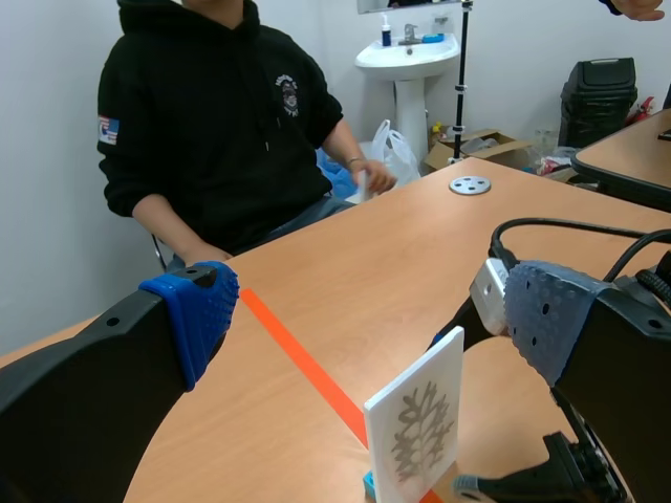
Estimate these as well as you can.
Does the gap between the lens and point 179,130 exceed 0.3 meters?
yes
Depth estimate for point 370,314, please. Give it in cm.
52.0
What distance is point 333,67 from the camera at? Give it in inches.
92.2
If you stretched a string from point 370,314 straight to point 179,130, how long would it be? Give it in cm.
55.4
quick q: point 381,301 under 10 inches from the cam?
no
